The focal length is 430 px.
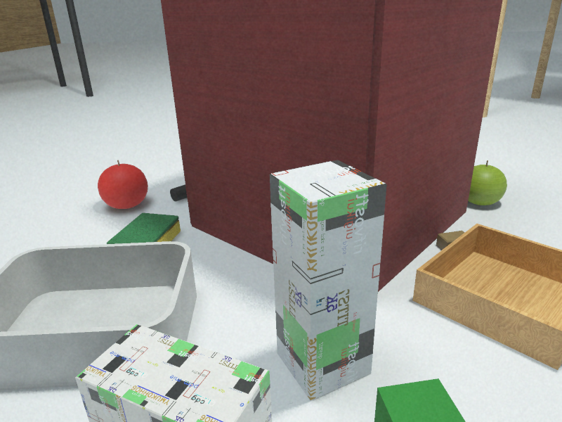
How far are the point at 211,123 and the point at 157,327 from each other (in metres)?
0.292

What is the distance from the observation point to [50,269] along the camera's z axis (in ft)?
1.747

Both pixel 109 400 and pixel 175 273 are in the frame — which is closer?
pixel 109 400

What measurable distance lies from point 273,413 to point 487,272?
0.340 m

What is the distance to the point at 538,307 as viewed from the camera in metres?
0.491

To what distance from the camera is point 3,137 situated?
4.092ft

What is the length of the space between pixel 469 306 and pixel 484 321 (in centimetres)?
2.0

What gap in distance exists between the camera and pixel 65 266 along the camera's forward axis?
532mm

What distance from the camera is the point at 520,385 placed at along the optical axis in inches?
15.63

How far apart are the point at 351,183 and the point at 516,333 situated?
0.250 metres

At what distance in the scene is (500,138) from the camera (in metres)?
1.092

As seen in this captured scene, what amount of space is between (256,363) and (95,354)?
0.151 meters

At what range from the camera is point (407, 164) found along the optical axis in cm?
49.4

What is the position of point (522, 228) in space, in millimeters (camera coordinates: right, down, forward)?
(372, 28, 664)

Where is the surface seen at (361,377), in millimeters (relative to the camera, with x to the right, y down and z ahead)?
(76, 158, 409)

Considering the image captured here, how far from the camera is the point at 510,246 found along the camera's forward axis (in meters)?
0.563

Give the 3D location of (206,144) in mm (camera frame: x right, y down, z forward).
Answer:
(-104, -93, 602)

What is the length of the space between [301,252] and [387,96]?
187 mm

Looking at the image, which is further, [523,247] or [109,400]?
[523,247]

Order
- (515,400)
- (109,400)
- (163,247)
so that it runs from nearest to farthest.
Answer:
1. (109,400)
2. (515,400)
3. (163,247)

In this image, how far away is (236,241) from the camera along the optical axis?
63.5cm

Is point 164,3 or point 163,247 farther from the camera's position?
point 164,3

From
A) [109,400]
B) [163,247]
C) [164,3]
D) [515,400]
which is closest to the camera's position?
[109,400]
